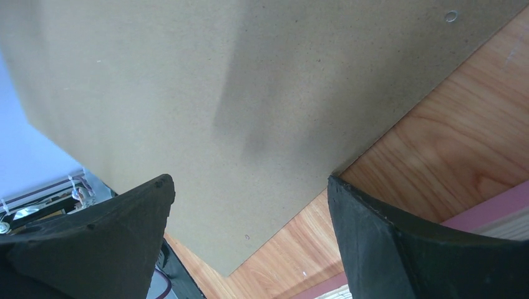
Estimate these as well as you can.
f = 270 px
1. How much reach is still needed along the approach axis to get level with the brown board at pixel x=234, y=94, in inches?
Looks like 2.1 inches.
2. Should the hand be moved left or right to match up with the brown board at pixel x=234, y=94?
From what I can see, left.
